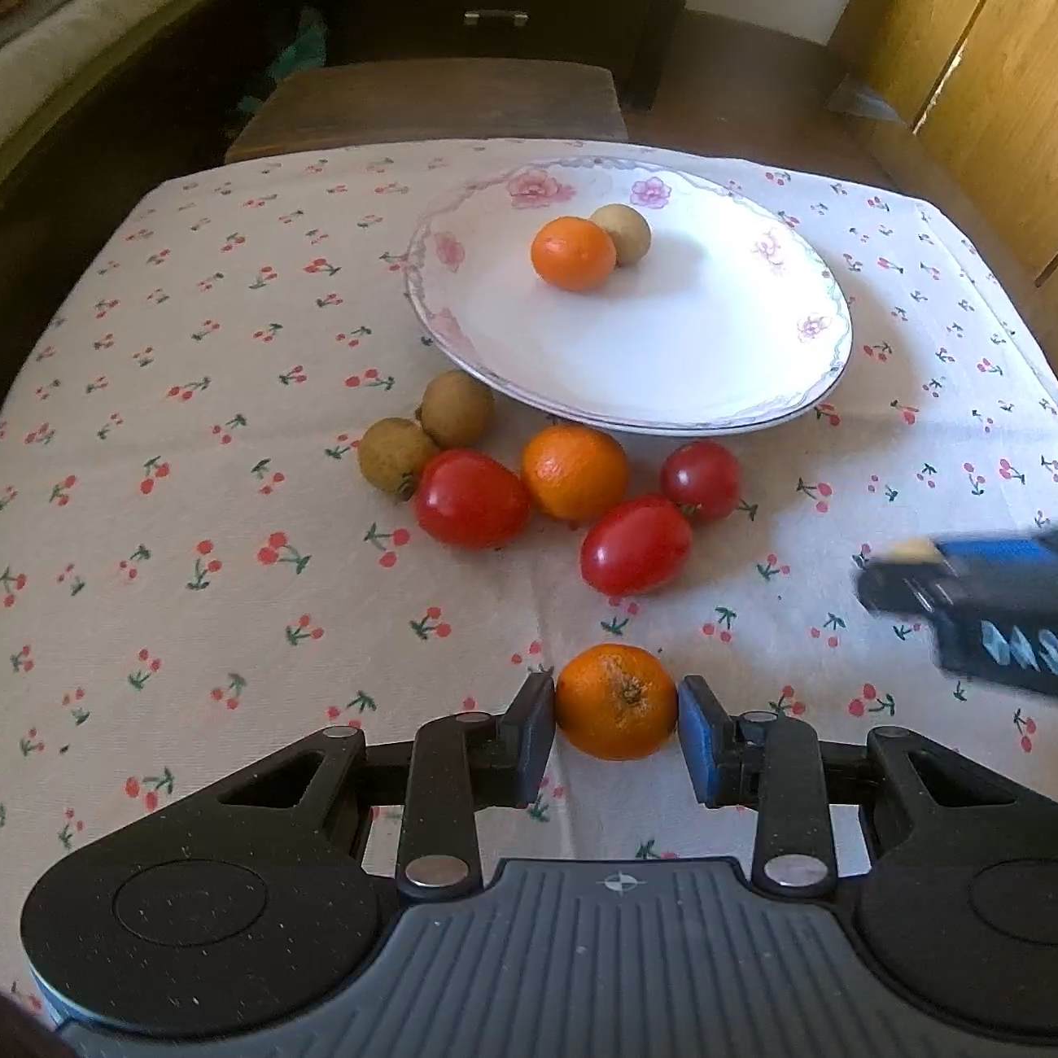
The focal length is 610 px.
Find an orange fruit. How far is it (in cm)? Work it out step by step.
Location: (614, 699)
Edge pixels: (616, 644), (616, 759)
Size in pixels = 759 − 644 = 115 px
True size ≈ 2.8 cm
Depth = focal length × true size / size in pixels = 610 × 2.8 / 115 = 14.9 cm
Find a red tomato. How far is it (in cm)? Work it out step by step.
Location: (637, 548)
Edge pixels: (589, 584), (681, 514)
Size in pixels = √((681 − 589)² + (584 − 514)²) = 116 px
True size ≈ 3.5 cm
Depth = focal length × true size / size in pixels = 610 × 3.5 / 116 = 18.4 cm
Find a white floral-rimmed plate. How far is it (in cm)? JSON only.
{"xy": [727, 332], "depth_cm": 25.2}
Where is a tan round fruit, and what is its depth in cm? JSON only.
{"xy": [628, 229], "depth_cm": 24.6}
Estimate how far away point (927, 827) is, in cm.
6.4
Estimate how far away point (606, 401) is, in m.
0.22
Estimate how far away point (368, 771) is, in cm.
8.9
